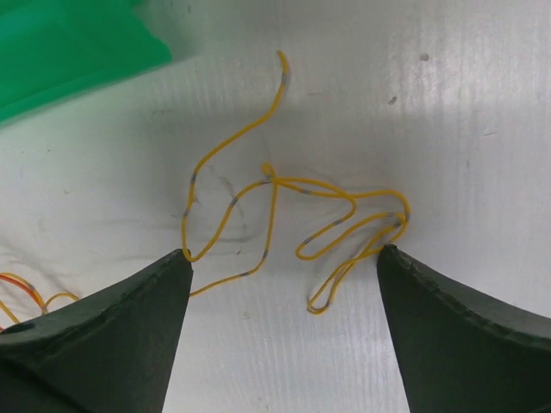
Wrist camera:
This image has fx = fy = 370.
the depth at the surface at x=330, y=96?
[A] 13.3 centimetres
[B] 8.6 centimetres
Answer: A
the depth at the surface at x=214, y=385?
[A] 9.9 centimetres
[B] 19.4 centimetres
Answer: B
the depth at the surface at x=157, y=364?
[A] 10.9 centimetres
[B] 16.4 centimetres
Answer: A
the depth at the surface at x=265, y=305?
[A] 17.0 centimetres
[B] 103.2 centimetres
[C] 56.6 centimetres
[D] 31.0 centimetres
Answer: A
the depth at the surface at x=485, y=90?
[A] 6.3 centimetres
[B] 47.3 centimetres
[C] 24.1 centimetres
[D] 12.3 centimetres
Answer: D
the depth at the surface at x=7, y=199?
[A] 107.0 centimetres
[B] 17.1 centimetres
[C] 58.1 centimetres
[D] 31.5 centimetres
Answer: B
